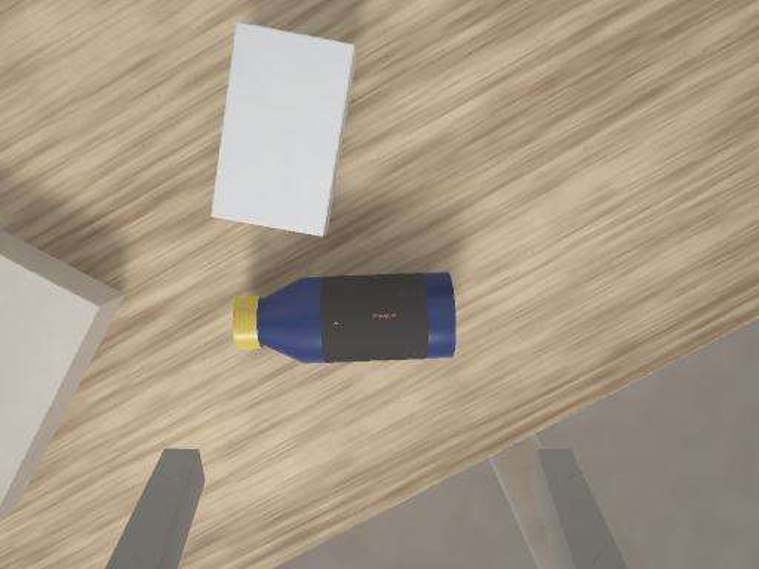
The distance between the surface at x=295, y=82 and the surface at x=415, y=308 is 5 in.
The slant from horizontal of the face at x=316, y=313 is 21°.
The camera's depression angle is 80°.
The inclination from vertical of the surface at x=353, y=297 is 48°.
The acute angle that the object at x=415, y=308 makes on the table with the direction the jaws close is 3°.
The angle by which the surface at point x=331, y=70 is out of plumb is 90°.
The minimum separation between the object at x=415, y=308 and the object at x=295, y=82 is 1 in.
